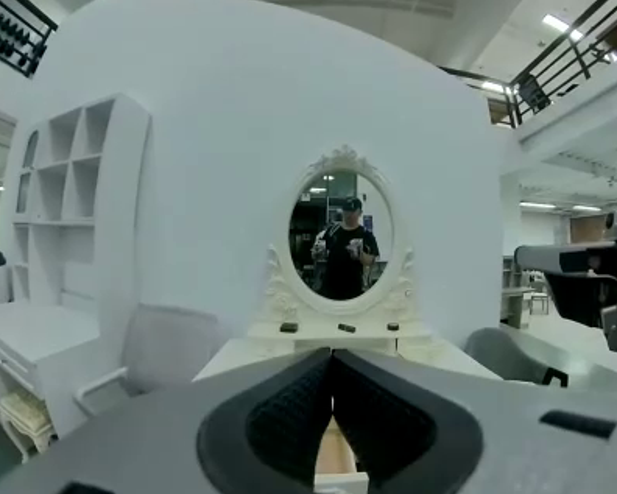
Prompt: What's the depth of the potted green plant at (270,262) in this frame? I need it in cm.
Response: no potted green plant visible

Prompt: What's the distance from my viewpoint to the surface at (108,226)? I need it in cm.
Response: roughly 91.6 centimetres

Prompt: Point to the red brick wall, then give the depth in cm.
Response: not in frame

